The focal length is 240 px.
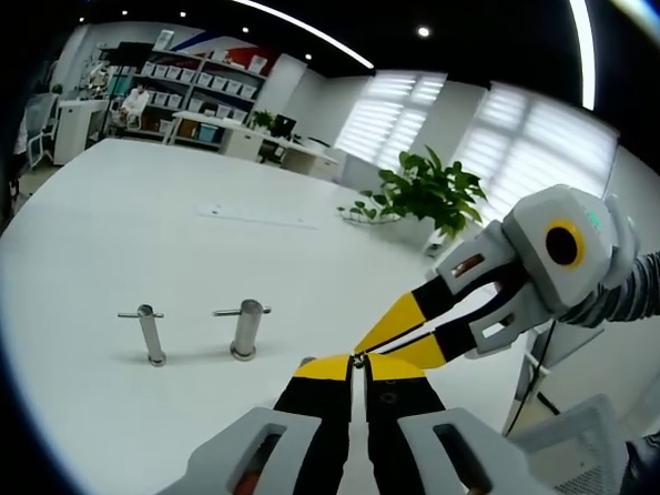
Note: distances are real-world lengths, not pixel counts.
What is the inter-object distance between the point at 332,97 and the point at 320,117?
0.542 metres

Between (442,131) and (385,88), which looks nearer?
(442,131)

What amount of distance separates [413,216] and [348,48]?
3947 mm

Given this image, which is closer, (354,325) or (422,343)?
(422,343)

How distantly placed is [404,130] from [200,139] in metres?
3.609

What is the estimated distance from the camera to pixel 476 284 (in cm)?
12.8

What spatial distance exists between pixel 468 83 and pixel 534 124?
1091mm

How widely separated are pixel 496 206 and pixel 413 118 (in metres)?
1.786

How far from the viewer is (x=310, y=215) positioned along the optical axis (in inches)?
25.46

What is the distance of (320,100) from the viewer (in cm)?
477.8

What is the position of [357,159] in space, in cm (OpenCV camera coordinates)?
(16.6, -55.3, 139.8)

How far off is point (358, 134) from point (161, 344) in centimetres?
407.9

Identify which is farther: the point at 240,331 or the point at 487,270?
the point at 240,331

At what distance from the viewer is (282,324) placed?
26.5cm

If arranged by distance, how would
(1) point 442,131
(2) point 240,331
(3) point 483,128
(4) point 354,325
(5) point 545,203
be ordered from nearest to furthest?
(5) point 545,203, (2) point 240,331, (4) point 354,325, (3) point 483,128, (1) point 442,131

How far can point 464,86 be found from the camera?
221.1 cm

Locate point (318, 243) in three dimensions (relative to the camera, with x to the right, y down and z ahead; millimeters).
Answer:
(-24, -8, 505)

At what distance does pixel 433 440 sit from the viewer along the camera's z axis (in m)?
0.041

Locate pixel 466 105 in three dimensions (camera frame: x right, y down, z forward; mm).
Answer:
(1656, -1807, 2200)

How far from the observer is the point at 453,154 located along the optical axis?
91.64 inches

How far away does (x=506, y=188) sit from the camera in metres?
1.871

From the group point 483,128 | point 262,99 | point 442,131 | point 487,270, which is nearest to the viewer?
point 487,270

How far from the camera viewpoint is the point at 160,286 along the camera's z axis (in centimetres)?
22.1
